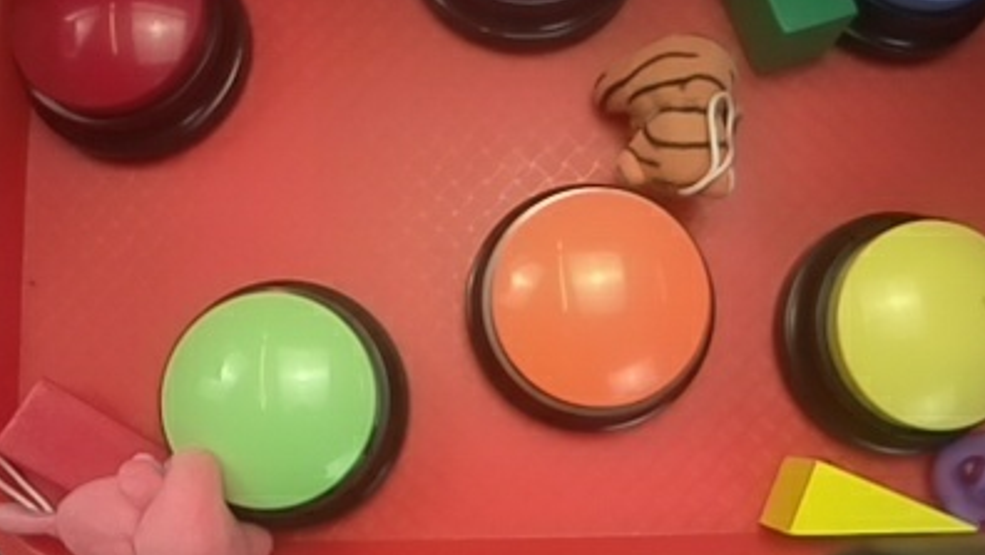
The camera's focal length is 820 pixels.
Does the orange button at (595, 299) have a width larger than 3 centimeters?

Yes

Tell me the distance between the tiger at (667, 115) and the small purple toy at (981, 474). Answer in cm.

16.9

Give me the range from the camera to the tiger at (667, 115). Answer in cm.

27.0

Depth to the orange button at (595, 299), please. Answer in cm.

26.4

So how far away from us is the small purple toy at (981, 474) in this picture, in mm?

287

